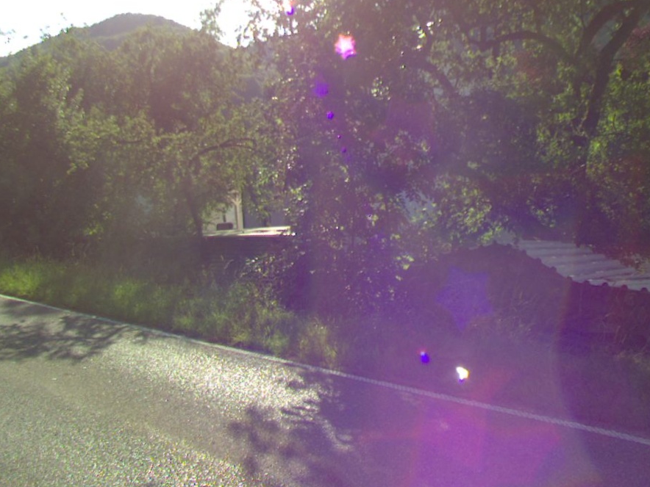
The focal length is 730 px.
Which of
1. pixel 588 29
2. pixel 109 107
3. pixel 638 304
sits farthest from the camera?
pixel 109 107

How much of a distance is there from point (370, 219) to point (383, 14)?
2739 mm

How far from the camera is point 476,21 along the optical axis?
9772 millimetres

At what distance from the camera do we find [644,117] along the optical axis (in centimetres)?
1057

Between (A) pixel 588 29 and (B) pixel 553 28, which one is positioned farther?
(B) pixel 553 28

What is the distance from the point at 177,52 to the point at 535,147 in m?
13.4

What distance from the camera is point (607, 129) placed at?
11.6m

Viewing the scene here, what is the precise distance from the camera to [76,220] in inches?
608

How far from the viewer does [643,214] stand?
875 centimetres

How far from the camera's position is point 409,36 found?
818 centimetres

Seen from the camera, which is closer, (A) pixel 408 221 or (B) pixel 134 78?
(A) pixel 408 221

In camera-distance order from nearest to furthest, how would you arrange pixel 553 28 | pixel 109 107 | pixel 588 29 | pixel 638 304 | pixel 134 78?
pixel 638 304, pixel 588 29, pixel 553 28, pixel 134 78, pixel 109 107

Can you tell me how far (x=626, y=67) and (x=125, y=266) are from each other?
30.5 ft

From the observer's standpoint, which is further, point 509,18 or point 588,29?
point 588,29

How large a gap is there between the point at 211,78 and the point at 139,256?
9.31m

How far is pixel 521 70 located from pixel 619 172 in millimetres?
4277

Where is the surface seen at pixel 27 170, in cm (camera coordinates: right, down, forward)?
(-674, -165, 1688)

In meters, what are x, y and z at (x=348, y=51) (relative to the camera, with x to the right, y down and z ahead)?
(0.27, -2.14, 8.21)

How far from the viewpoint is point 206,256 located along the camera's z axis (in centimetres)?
1355

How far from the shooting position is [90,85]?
2306 cm

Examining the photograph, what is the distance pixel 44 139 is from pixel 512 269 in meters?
12.6

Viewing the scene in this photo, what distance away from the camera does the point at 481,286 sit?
28.6 feet

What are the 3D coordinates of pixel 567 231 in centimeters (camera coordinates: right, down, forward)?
(360, -19, 1077)
